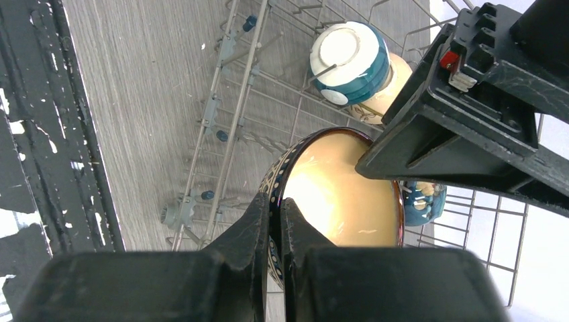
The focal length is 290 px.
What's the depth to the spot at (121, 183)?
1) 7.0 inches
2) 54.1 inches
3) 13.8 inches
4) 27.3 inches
3)
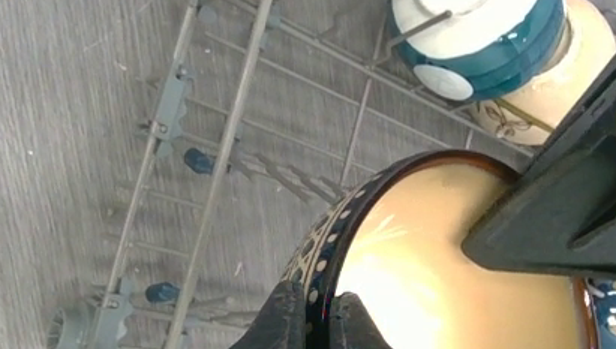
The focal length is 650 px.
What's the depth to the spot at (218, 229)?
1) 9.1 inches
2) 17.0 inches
2)
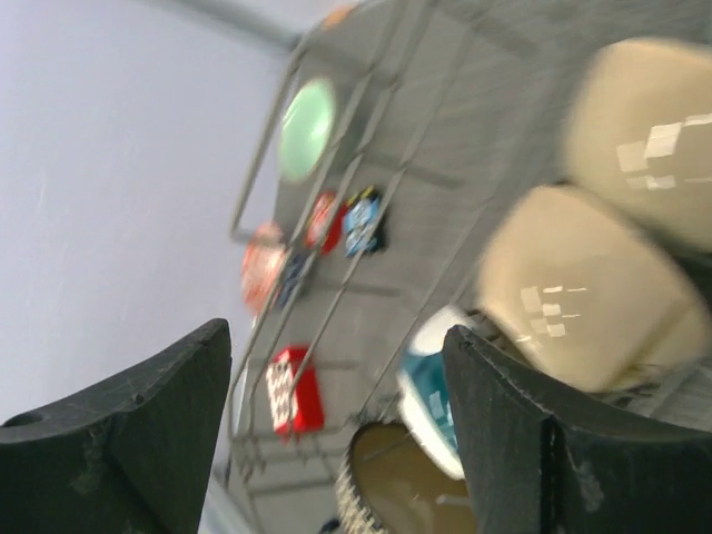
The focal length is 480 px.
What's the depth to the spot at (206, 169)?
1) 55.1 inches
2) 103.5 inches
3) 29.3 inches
3)
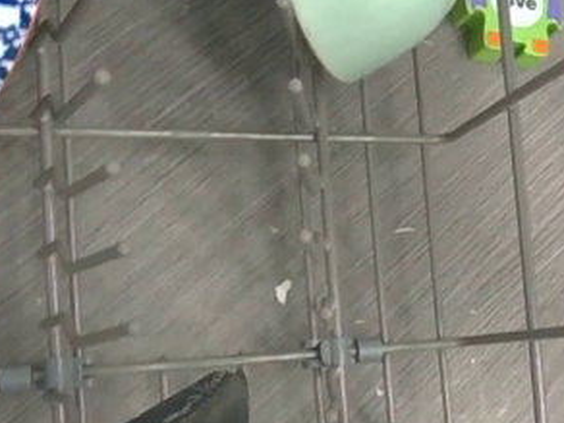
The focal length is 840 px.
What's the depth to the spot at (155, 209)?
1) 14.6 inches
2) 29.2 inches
1)
